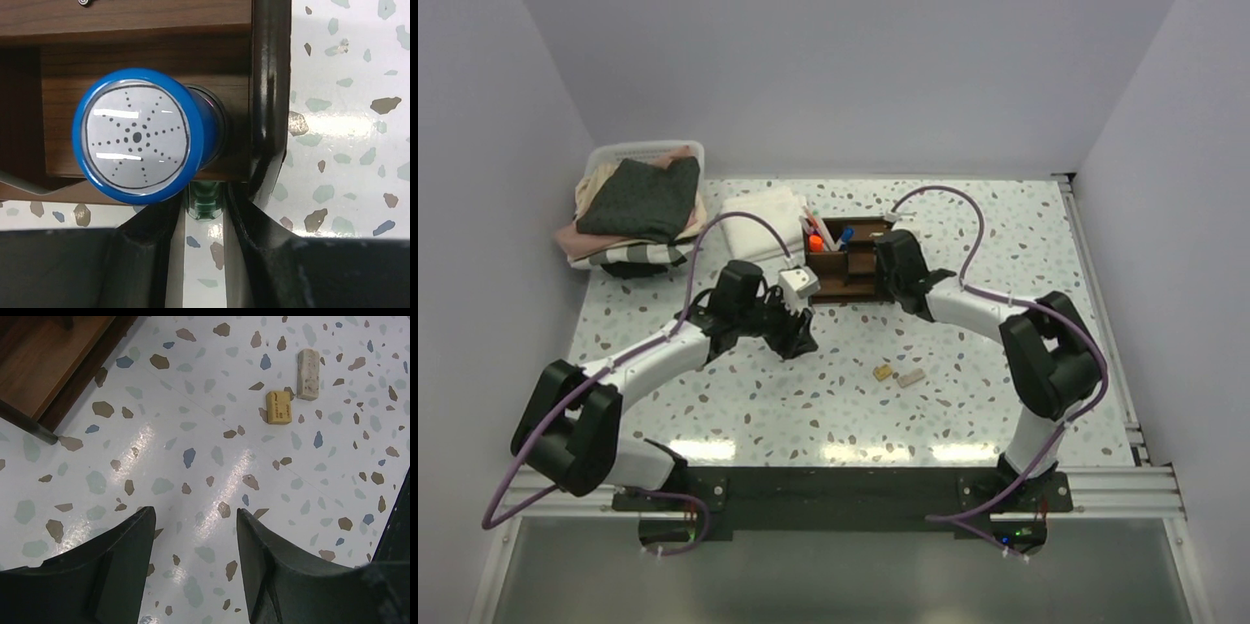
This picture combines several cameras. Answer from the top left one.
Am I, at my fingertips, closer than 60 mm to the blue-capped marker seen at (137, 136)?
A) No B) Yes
A

